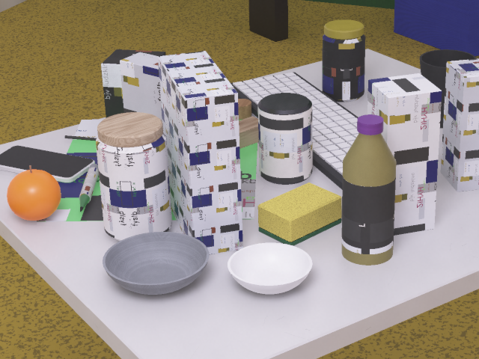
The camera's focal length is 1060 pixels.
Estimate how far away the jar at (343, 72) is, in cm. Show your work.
Actual size ≈ 13.3 cm
Edges: (343, 19), (343, 102)
Apparent size = 102 - 19 = 83 px
Depth = focal length · actual size / apparent size = 1060 · 13.3 / 83 = 169.9 cm
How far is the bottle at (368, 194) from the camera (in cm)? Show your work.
Actual size ≈ 18.0 cm
Edges: (368, 265), (369, 114)
Apparent size = √((369 - 368)² + (265 - 114)²) = 151 px
Depth = focal length · actual size / apparent size = 1060 · 18.0 / 151 = 126.4 cm
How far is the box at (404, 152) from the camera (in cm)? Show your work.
Actual size ≈ 19.7 cm
Edges: (404, 75), (404, 233)
Apparent size = 233 - 75 = 158 px
Depth = focal length · actual size / apparent size = 1060 · 19.7 / 158 = 132.2 cm
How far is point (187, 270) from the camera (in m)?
1.245
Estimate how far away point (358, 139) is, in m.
1.210
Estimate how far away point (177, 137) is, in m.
1.272
